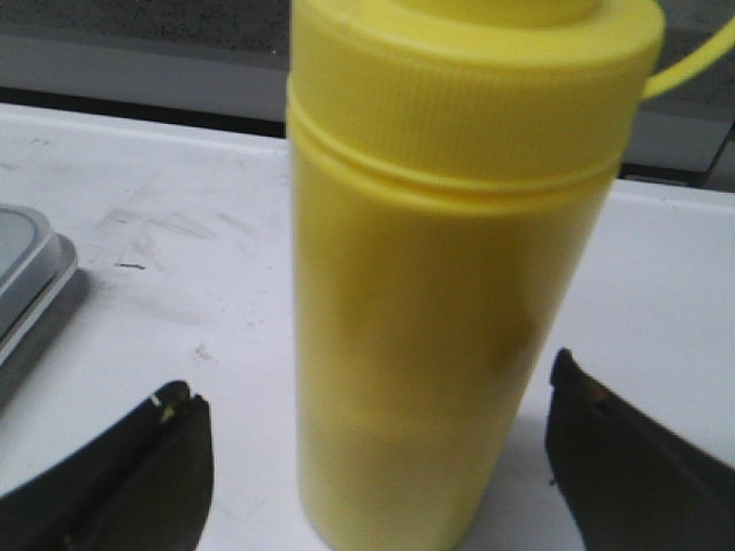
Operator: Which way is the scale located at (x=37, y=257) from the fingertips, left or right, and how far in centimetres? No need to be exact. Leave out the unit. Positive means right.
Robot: -13
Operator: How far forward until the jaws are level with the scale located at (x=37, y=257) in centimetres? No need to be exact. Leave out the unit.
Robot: 11
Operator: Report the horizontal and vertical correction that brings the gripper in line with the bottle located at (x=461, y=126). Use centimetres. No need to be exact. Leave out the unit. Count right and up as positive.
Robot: (+1, +6)
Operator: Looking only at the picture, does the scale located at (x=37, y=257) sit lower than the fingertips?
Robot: no
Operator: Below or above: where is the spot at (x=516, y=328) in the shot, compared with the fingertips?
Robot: above
